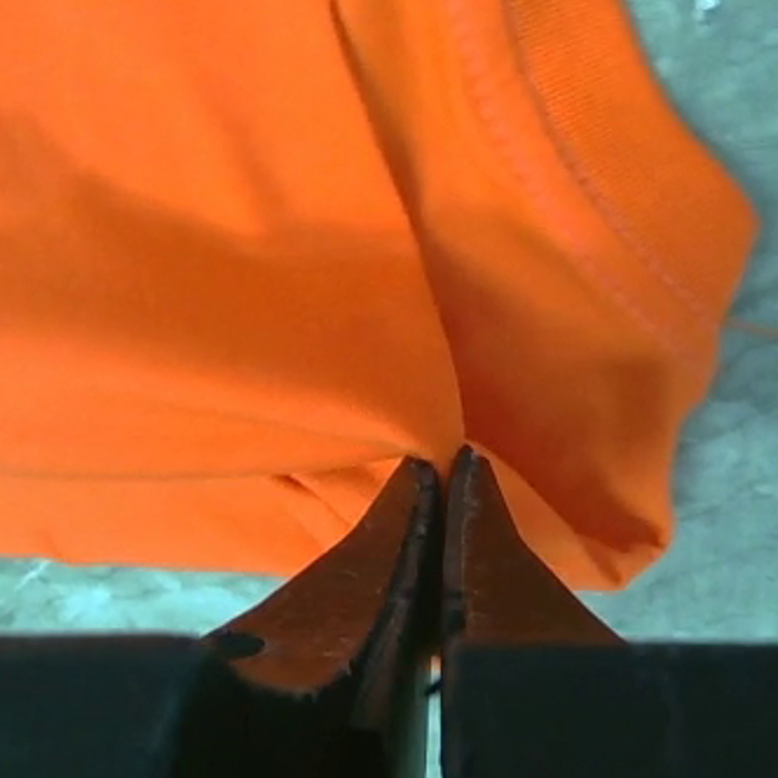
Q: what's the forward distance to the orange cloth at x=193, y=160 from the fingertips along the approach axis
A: Roughly 5.6 cm
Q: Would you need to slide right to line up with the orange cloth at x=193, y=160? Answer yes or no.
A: No
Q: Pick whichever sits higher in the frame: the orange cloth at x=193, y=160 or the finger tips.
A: The orange cloth at x=193, y=160
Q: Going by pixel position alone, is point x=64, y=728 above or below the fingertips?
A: Below
